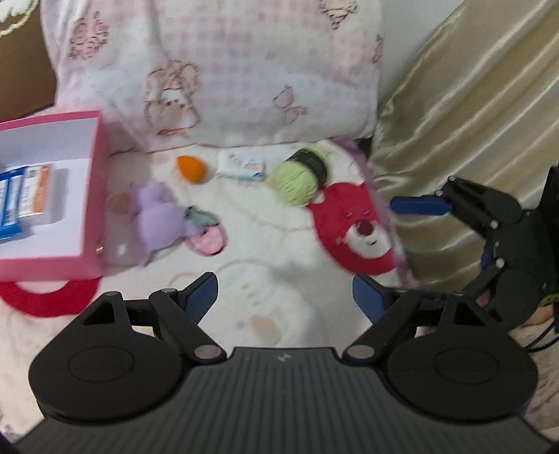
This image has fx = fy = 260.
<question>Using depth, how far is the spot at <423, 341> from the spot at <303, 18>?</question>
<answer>48.0 cm</answer>
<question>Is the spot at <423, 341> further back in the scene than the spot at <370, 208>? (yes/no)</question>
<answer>no</answer>
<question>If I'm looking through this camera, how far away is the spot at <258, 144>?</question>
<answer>47.8 cm</answer>
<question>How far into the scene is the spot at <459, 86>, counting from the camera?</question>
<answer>57.8 cm</answer>
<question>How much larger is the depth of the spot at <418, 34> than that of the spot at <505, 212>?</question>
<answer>40.6 cm</answer>
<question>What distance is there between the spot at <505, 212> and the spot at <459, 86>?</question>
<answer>62.4 cm</answer>
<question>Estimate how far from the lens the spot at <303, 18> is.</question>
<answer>35.4 cm</answer>
